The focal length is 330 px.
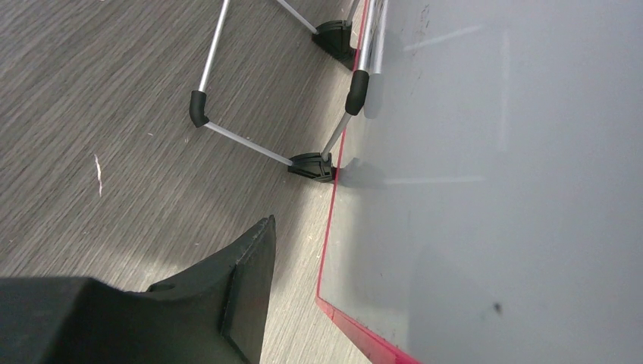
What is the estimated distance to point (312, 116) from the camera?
1.096ft

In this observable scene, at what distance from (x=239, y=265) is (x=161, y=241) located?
16.5 centimetres

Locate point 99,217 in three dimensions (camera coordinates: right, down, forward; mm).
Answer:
(-138, 21, 202)

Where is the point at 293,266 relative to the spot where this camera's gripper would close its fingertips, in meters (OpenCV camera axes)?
(-0.024, 0.059, 0.158)

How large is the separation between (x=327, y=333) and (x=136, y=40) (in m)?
0.307

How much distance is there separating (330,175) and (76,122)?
19.0 centimetres

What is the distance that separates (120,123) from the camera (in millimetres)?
212

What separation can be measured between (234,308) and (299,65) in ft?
0.943

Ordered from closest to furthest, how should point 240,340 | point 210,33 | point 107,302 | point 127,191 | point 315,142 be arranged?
point 107,302 < point 240,340 < point 127,191 < point 210,33 < point 315,142

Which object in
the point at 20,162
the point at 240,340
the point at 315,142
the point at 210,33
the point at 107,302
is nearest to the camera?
the point at 107,302

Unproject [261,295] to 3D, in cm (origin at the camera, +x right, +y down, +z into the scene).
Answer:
(-2.0, 3.7, 10.9)

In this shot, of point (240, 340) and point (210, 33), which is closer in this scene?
point (240, 340)

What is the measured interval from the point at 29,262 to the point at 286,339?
0.202m

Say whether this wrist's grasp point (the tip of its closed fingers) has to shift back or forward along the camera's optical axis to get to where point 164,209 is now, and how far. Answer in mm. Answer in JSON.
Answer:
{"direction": "forward", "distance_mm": 80}

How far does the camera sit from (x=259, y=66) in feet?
0.954

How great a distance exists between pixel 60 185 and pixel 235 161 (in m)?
0.117

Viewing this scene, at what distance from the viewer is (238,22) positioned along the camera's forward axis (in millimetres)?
278

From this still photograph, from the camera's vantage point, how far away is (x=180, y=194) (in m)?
0.237

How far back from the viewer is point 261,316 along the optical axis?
10.9 cm

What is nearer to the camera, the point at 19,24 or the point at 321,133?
the point at 19,24

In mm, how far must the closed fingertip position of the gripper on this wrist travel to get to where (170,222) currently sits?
133

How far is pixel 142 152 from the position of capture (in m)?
0.221

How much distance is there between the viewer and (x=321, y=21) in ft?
1.143

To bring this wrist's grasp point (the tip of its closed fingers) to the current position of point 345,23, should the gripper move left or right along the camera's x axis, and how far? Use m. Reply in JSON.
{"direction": "right", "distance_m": 0.027}

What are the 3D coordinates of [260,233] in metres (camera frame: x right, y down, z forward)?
(-0.022, 0.018, 0.119)

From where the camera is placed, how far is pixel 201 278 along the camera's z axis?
0.256ft

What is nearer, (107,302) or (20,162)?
(107,302)
